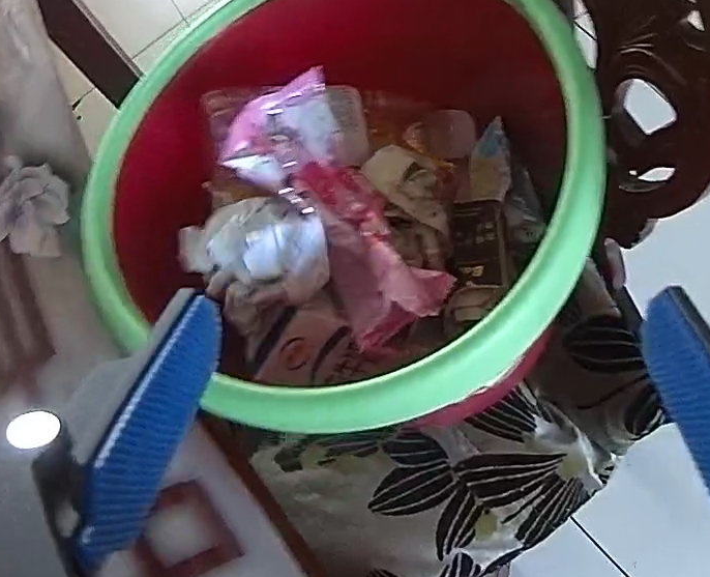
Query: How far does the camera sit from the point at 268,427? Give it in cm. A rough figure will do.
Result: It's roughly 24 cm from the lens.
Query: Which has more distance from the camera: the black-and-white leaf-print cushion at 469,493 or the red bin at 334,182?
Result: The black-and-white leaf-print cushion is further away.
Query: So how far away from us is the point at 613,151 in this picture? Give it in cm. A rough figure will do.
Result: The point at 613,151 sits about 32 cm away.
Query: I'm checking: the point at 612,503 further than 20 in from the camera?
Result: Yes
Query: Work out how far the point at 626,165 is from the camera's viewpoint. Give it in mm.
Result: That's 317 mm.
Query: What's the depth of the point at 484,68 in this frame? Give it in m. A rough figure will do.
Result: The point at 484,68 sits about 0.34 m away.
